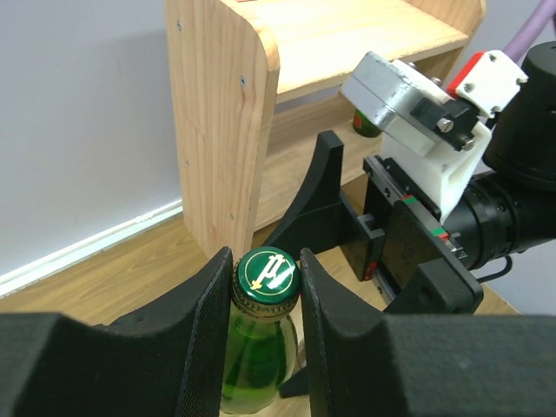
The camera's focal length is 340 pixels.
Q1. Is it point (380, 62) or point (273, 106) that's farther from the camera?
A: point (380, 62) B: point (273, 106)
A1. B

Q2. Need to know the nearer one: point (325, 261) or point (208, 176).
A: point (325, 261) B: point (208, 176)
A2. B

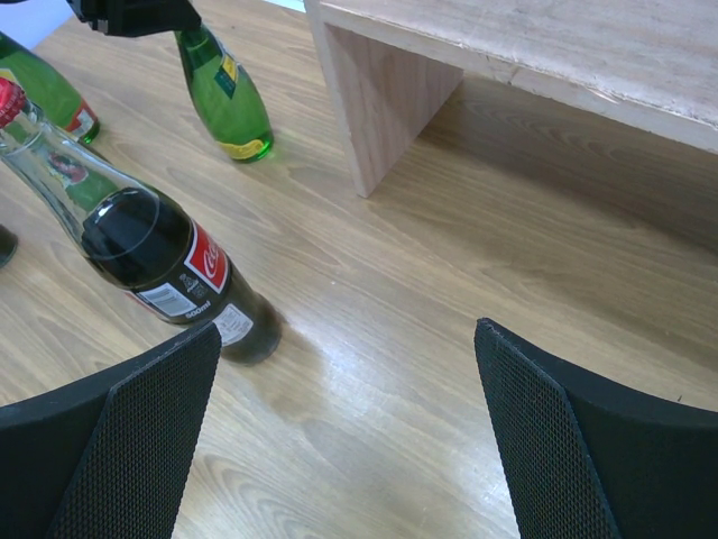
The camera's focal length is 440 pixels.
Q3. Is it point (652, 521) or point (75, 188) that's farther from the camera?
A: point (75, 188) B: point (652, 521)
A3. A

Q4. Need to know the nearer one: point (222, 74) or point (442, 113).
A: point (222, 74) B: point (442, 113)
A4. A

